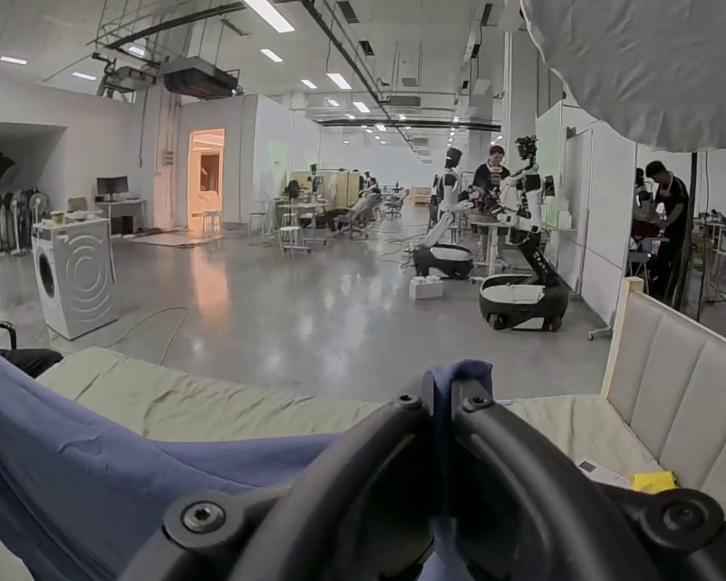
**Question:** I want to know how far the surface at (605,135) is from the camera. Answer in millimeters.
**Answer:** 2119 mm or so.

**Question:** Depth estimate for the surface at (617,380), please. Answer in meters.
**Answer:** It's 0.774 m away.

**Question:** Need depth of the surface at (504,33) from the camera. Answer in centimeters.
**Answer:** Somewhere near 471.1 cm.

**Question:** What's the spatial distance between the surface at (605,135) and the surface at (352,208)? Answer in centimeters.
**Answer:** It's about 504.3 cm.

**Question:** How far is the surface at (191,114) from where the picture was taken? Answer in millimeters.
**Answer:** Roughly 6509 mm from the viewpoint.

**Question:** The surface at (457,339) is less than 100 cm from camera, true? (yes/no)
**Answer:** No.

